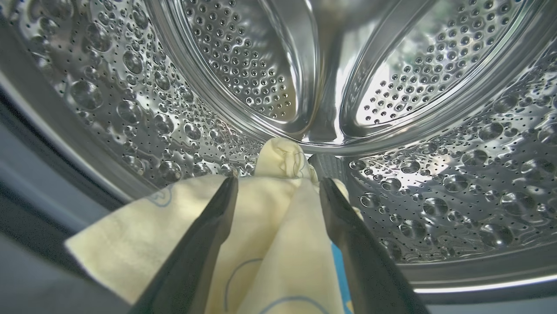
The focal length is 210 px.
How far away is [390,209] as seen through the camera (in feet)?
0.846

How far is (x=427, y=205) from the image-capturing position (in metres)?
0.244

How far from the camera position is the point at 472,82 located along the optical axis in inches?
11.32

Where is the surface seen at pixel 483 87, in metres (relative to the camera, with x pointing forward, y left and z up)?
(0.278, -0.285, 0.089)

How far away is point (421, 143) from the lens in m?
0.310

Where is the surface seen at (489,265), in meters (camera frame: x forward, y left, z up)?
(0.129, -0.139, -0.074)

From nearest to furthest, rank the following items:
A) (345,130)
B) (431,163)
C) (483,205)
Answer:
(483,205) → (431,163) → (345,130)

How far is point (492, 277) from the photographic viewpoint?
12.0 centimetres

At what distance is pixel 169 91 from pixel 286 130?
184 mm

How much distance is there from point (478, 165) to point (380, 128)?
5.39 inches

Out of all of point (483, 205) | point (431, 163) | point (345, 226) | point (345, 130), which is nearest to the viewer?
point (345, 226)

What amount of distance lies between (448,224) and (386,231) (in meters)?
0.063

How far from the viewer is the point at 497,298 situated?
0.367 feet

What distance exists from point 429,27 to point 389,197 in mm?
220

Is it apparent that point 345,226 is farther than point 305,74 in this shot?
No

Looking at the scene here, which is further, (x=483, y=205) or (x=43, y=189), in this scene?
(x=483, y=205)

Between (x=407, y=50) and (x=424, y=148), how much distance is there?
5.40 inches

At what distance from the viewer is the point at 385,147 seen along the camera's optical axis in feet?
1.107

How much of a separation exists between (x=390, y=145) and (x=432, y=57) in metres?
0.135

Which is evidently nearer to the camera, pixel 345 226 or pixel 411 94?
pixel 345 226

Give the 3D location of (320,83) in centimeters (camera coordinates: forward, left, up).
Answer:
(31.0, -6.4, 9.9)

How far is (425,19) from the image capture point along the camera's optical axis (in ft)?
0.821

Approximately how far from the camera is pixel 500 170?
21.9cm
